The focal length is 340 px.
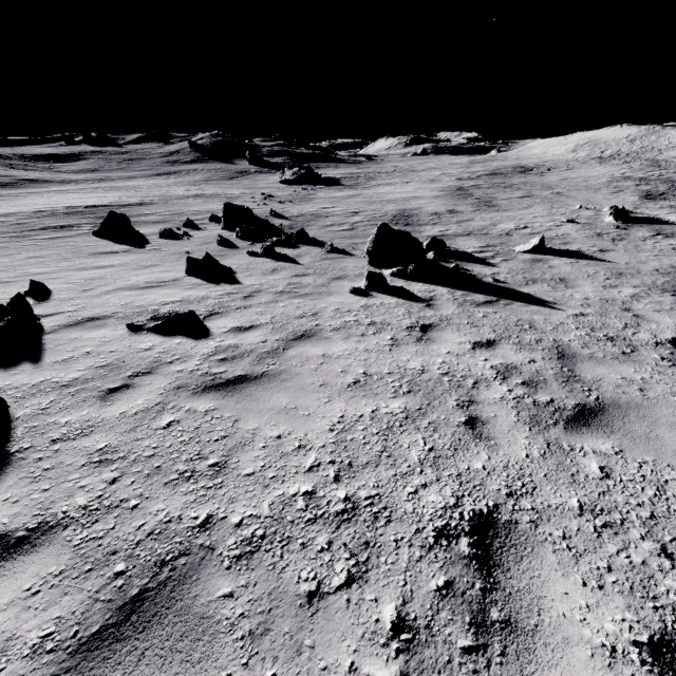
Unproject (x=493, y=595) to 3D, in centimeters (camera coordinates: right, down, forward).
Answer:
(94, 156, 204)

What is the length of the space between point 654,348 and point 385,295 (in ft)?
16.2

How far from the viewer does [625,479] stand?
9.58ft

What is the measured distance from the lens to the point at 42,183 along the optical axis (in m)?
47.6

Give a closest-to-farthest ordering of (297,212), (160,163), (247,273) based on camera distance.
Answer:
(247,273) < (297,212) < (160,163)

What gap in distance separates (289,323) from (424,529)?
4452mm

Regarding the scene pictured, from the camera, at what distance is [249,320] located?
6418mm

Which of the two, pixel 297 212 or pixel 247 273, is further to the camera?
pixel 297 212

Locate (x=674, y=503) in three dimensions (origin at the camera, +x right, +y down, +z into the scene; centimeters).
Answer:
(268, 132, 270)

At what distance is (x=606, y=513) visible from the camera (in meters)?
2.59

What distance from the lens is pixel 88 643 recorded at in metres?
1.78

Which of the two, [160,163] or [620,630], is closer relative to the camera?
[620,630]

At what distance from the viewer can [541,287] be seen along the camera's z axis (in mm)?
8711

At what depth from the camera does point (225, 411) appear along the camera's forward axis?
3691 millimetres

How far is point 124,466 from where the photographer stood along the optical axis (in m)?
2.93

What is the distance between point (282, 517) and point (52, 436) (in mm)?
2490

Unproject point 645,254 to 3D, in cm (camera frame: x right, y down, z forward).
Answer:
(1060, -289, 1164)

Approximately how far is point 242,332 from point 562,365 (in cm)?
502

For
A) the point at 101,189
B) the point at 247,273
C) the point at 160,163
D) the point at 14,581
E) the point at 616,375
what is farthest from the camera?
the point at 160,163

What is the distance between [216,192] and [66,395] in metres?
36.5

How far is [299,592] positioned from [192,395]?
2573 mm

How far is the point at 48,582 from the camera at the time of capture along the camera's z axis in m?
2.05

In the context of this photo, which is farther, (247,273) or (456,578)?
(247,273)
